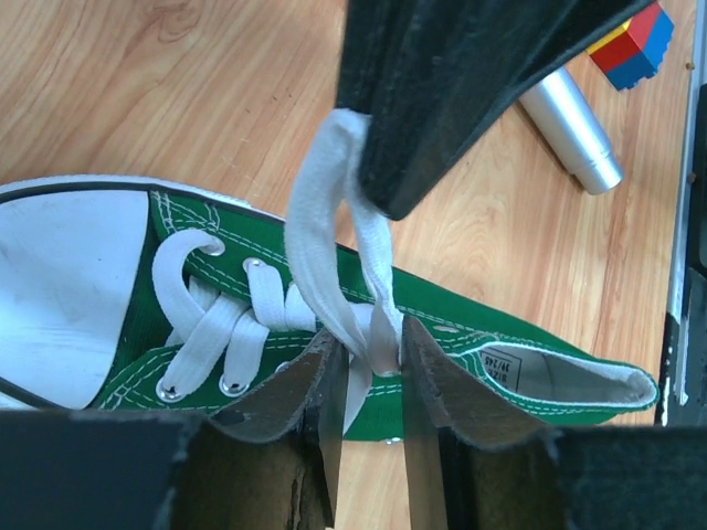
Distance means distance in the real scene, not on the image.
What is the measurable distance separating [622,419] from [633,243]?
0.13 m

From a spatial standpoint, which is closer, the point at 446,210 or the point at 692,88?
the point at 446,210

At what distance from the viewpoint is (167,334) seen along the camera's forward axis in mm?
148

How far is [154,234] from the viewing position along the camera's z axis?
0.508 feet

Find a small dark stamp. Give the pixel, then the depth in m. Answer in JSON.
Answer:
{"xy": [500, 360], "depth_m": 0.192}

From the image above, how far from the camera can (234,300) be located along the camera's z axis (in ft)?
0.51

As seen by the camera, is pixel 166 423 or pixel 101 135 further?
pixel 101 135

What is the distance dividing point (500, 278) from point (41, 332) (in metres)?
0.22

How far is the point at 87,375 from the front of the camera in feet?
0.46

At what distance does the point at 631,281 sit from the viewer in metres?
0.33

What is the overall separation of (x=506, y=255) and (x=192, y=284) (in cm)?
18.7

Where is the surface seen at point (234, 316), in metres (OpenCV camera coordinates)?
(-0.037, 0.016, 0.153)

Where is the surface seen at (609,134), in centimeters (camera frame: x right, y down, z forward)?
(19.3, -9.9, 34.9)

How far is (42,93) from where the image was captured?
0.612ft

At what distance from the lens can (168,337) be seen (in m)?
0.15

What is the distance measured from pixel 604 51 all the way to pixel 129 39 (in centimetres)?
32.3

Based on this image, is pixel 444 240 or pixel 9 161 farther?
pixel 444 240

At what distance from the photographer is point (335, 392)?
0.12m

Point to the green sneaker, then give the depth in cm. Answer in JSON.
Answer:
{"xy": [455, 318], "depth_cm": 19.6}
